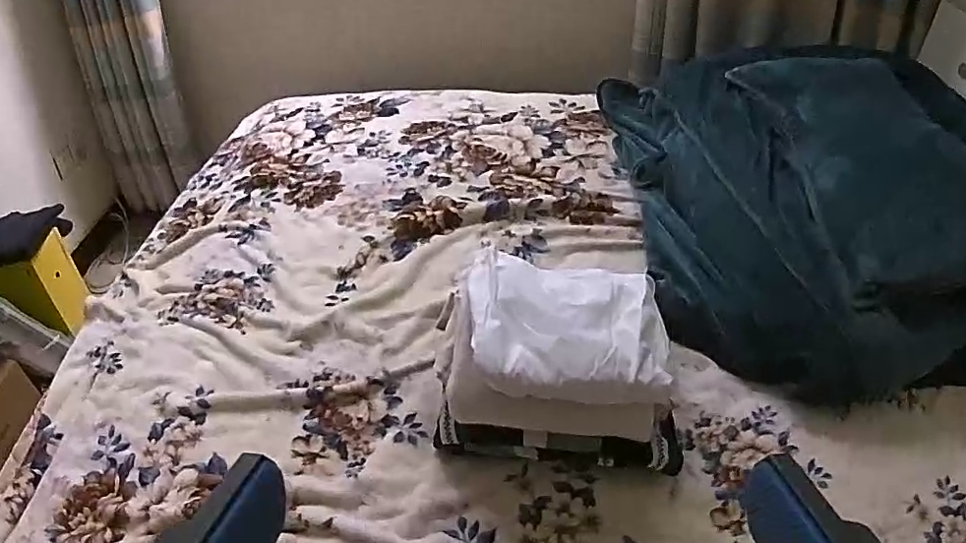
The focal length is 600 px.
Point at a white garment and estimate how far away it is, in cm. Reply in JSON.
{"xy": [581, 334], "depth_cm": 72.8}
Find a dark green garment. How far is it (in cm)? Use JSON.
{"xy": [800, 264], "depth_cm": 89.7}
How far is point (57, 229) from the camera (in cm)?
152.1
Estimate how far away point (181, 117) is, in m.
1.964
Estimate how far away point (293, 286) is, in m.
1.068
